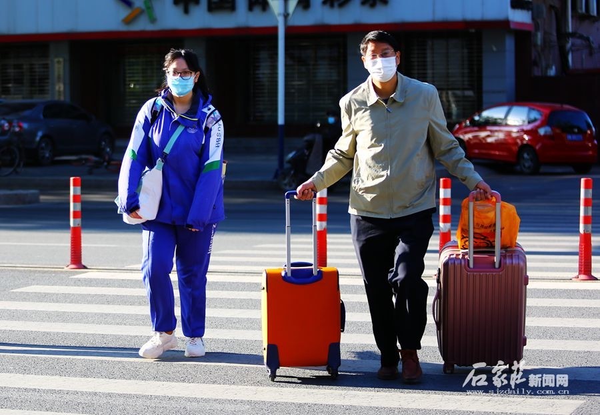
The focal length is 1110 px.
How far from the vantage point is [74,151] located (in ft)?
88.5

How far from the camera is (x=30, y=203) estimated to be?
19828 mm

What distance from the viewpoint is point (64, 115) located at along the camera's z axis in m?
26.8

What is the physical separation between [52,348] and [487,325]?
290 cm

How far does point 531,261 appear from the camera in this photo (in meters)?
11.4

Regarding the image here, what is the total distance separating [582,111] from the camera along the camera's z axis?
24.8m

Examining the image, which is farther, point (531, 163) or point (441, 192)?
point (531, 163)

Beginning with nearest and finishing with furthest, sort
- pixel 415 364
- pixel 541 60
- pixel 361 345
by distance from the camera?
pixel 415 364, pixel 361 345, pixel 541 60

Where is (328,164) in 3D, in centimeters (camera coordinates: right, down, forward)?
(17, -25, 652)

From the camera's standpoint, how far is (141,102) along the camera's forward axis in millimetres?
34281

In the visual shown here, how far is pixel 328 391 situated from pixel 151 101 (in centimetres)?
211

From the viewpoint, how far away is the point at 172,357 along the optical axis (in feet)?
22.9

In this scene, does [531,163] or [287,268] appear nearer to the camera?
[287,268]

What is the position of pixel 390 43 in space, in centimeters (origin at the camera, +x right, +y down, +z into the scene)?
(51, -92, 626)

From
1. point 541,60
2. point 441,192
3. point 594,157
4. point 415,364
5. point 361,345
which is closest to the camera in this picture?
point 415,364

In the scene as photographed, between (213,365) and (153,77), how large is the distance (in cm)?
2763

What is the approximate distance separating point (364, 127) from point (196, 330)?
1.69 metres

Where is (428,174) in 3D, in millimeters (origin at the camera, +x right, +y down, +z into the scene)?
(730, -188, 6328)

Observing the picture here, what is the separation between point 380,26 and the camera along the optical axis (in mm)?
29391

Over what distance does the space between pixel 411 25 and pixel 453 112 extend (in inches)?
115

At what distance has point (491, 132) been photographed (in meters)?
25.2

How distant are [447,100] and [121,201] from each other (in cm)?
2467
